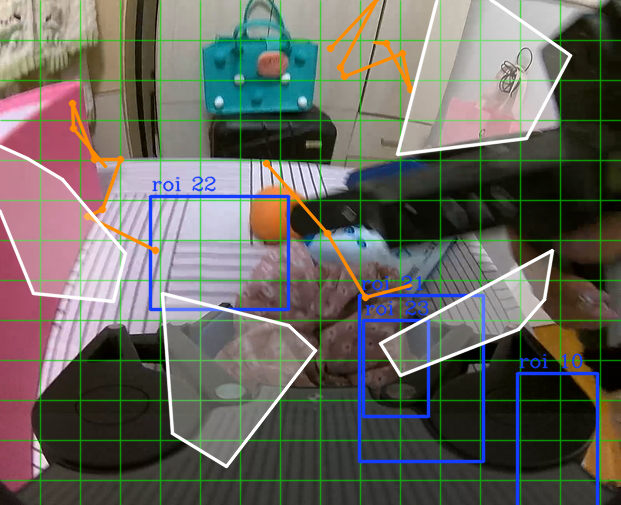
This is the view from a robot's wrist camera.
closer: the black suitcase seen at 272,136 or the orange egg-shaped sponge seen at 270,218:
the orange egg-shaped sponge
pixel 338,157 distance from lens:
1068 millimetres
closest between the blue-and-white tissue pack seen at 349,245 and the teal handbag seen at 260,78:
the blue-and-white tissue pack
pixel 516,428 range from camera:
37 millimetres
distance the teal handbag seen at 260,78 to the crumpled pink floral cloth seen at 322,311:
691 millimetres
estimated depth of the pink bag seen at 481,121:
701 millimetres
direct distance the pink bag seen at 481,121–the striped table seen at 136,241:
890 millimetres
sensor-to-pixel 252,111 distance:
703 millimetres
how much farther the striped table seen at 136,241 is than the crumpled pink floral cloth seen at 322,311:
55 millimetres
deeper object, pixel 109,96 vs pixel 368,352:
pixel 109,96
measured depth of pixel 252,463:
36 millimetres
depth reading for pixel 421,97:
933 millimetres
